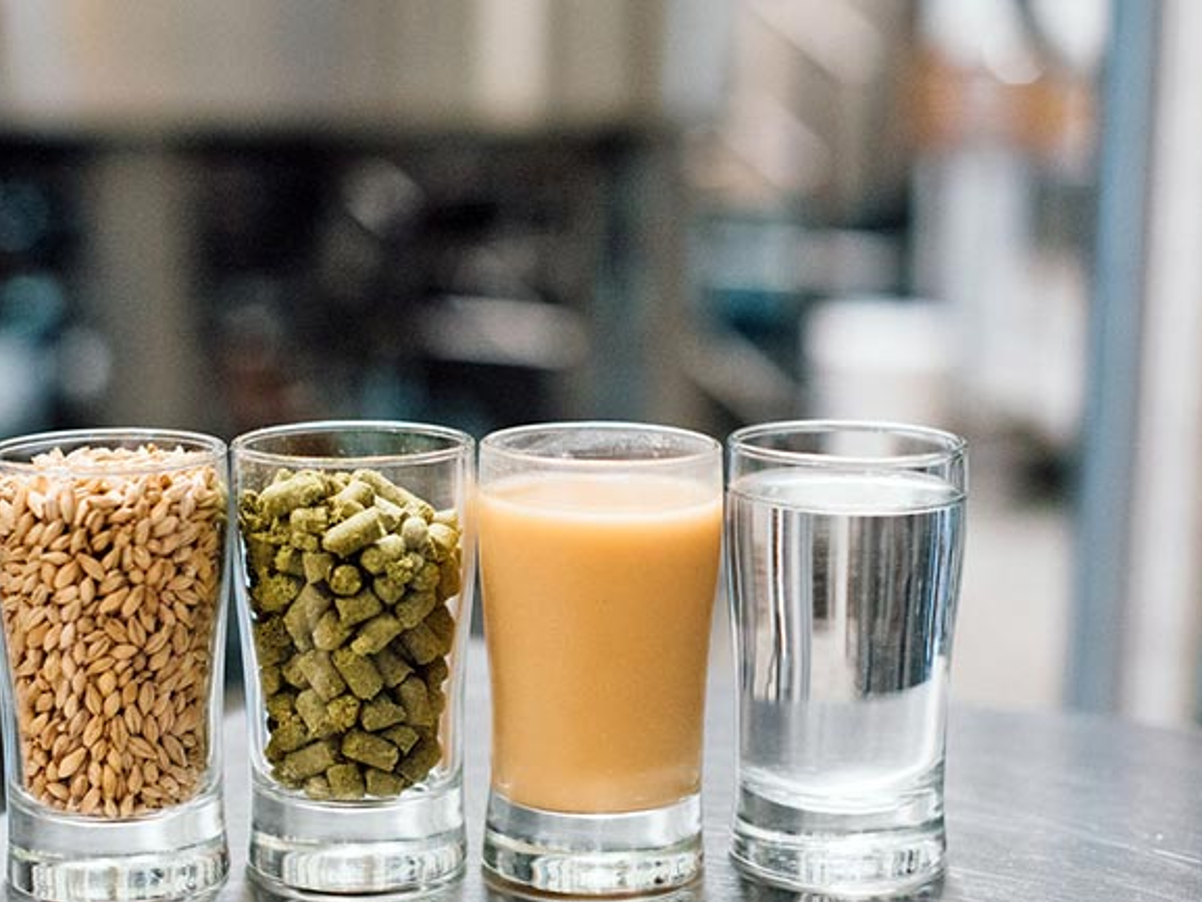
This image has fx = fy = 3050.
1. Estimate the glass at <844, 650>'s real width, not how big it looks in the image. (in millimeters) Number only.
46
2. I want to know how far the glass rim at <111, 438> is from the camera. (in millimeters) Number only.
671
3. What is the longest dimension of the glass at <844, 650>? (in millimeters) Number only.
100
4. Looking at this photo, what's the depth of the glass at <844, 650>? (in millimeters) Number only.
651
